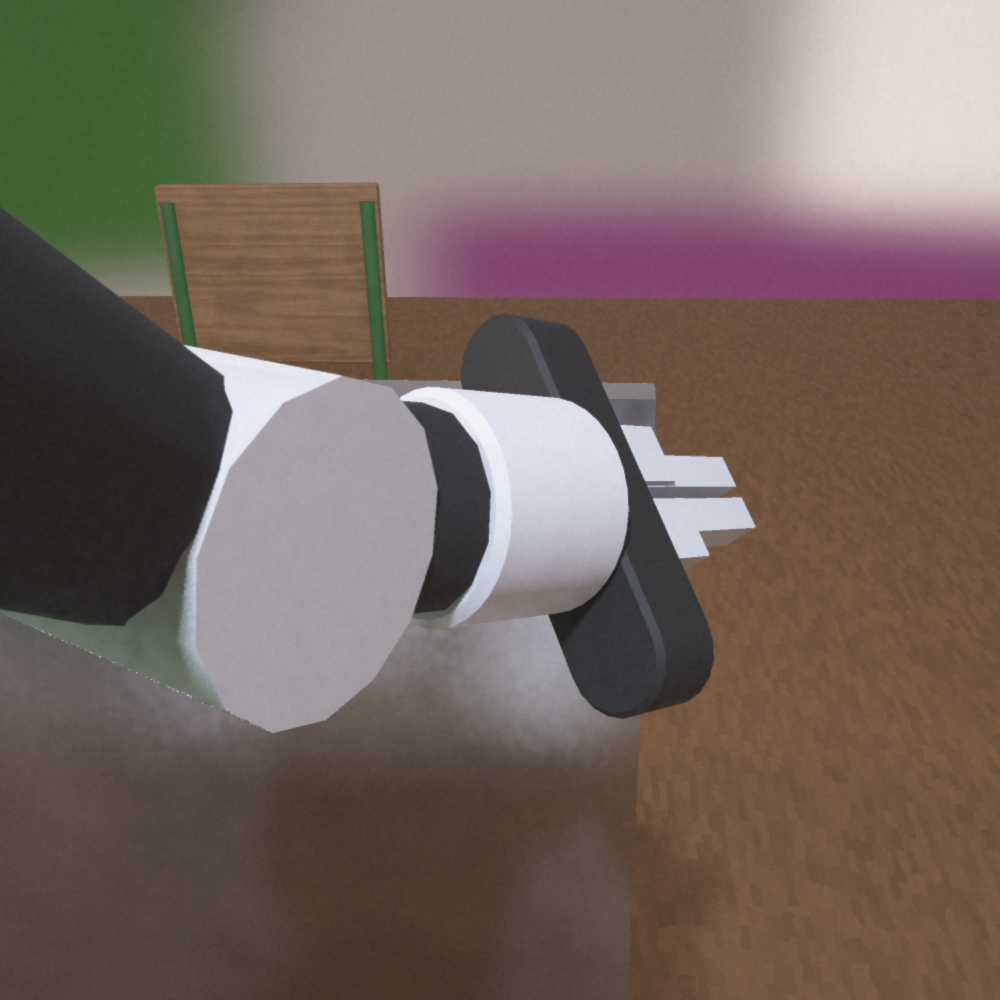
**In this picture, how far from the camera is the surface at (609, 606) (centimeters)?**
Around 31.0cm.

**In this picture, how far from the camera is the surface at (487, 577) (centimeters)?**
Around 27.0cm.

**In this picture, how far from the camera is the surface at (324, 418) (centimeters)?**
Around 20.7cm.

